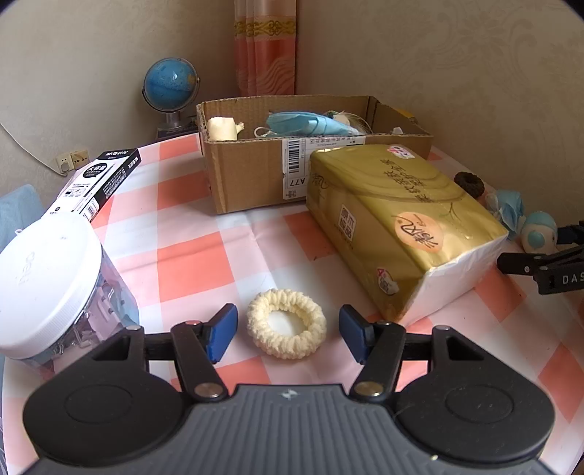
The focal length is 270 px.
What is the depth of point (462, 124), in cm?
32.0
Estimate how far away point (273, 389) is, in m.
0.061
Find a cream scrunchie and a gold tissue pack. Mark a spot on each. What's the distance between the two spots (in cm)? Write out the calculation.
Cream scrunchie: pixel (287, 326), depth ~ 15.3 cm
Gold tissue pack: pixel (398, 222), depth ~ 13.8 cm
Gap in the image plane ~ 8.4 cm
Depth gap = 15.3 - 13.8 = 1.5 cm
Distance = sqrt(gap in the image plane**2 + depth gap**2) = sqrt(8.4**2 + 1.5**2) = 8.5 cm
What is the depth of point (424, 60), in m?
0.333
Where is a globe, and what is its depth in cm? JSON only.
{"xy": [169, 86], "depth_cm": 75.9}
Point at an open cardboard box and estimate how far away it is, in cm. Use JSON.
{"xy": [256, 161], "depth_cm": 20.2}
